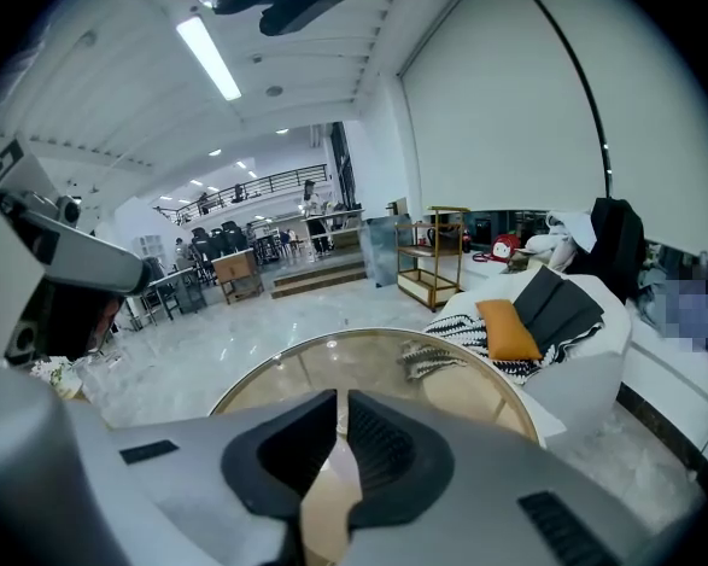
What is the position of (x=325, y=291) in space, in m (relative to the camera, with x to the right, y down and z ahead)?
(-0.371, 0.108, 2.316)

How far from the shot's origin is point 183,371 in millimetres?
1054

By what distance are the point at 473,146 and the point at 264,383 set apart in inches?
75.16

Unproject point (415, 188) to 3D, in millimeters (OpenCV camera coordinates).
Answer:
(693, -1065, 1912)

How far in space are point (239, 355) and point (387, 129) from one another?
113.00 inches

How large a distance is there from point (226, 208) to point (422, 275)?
5234 mm

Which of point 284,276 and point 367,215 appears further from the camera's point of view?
point 367,215

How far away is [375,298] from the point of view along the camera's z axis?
1.831 metres

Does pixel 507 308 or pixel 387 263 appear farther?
pixel 387 263

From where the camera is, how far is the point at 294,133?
3878 mm

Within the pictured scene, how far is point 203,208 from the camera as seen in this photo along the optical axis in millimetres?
4152

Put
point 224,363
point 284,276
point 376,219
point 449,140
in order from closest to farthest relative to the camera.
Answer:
point 224,363, point 449,140, point 376,219, point 284,276

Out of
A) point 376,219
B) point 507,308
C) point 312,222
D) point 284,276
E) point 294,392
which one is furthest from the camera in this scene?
point 312,222

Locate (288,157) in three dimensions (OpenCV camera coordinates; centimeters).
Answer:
(-165.7, -330.8, 415.3)

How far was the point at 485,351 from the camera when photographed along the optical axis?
57.2cm

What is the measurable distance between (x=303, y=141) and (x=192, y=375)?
532.8cm

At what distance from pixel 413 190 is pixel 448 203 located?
0.477m

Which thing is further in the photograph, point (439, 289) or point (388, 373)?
point (439, 289)

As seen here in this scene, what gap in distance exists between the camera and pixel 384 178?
237.0cm

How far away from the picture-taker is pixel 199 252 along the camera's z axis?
2801mm

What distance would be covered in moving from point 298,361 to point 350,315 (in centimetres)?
112.3

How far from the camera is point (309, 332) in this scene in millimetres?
1397

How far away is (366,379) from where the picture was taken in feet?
1.515
